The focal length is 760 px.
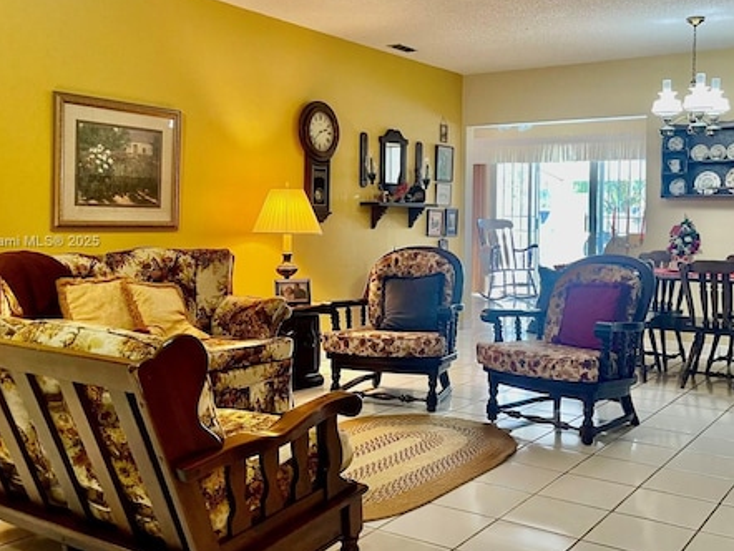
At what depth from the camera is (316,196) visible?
611 centimetres

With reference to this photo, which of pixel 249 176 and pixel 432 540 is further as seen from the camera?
pixel 249 176

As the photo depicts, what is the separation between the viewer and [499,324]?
4.75m

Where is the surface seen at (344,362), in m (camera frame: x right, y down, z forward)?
(-0.14, 0.56, 4.94)

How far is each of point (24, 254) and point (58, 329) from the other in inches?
75.4

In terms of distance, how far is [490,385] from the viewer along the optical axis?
4.39 m

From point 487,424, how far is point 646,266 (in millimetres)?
1282

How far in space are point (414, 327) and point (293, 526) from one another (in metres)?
2.78

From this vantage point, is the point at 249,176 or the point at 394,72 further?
the point at 394,72

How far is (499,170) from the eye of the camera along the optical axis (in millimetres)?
10453

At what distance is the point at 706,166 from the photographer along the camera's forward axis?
664 cm

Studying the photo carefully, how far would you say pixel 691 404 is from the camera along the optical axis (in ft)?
15.8

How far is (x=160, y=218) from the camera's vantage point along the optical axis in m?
4.95

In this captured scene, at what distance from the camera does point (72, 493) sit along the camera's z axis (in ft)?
7.87

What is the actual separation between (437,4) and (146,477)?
13.3 feet

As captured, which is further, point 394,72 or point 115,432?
point 394,72

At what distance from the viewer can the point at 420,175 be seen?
23.9ft

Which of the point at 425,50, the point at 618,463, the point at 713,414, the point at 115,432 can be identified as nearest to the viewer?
the point at 115,432

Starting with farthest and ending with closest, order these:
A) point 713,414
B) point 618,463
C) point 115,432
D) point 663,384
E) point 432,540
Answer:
point 663,384
point 713,414
point 618,463
point 432,540
point 115,432

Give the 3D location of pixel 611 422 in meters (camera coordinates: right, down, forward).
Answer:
(1.37, 0.82, 4.19)

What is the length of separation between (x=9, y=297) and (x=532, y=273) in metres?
7.13

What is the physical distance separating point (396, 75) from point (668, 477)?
4.61 m

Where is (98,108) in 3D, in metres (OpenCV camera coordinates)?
(-1.58, -0.99, 4.56)
